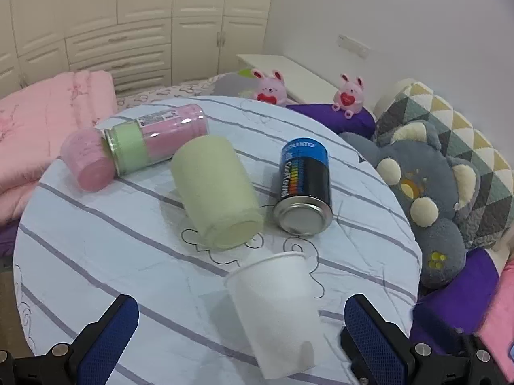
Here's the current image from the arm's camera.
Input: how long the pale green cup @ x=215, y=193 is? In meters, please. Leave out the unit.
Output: 0.118
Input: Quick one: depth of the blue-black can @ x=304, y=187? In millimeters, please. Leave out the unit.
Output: 239
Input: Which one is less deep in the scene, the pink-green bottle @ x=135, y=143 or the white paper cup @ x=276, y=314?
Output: white paper cup
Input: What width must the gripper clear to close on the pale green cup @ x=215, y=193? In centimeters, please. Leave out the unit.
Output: 7.0
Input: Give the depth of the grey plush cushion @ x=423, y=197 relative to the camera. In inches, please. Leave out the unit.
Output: 23.7
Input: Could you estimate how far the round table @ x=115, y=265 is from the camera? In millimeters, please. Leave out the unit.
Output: 226
